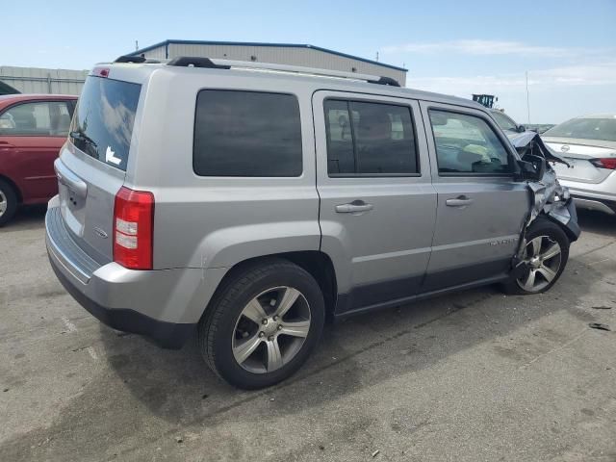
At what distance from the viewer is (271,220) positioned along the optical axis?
8.84ft

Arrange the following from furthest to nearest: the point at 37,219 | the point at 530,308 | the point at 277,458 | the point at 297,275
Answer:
the point at 37,219 > the point at 530,308 > the point at 297,275 > the point at 277,458

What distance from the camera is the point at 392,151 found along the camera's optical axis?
10.8 ft

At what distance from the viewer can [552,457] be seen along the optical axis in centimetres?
247

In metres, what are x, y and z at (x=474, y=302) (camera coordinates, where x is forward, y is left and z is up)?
(4.43, -1.51, -0.65)

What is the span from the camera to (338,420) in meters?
2.67

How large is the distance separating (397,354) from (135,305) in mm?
1855

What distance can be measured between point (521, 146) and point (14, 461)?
4557mm

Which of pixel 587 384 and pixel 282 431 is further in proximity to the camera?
pixel 587 384

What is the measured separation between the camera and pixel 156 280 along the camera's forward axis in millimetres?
2426

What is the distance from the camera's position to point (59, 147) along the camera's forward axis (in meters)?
6.17

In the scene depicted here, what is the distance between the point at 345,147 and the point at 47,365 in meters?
2.31

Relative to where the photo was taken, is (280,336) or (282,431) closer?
(282,431)

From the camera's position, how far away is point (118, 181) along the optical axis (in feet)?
8.13

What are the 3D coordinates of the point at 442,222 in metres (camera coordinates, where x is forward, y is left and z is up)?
(3.52, -0.97, 0.06)

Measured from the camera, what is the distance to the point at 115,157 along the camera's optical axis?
256 centimetres

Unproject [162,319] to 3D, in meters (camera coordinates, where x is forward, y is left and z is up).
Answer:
(2.50, 0.75, -0.45)

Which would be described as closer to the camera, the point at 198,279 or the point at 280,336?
the point at 198,279

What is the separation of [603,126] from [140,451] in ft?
26.0

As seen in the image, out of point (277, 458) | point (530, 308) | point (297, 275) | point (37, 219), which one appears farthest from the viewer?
point (37, 219)

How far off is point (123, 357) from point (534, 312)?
339cm

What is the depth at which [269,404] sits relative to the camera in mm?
2785

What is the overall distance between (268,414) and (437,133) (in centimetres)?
222
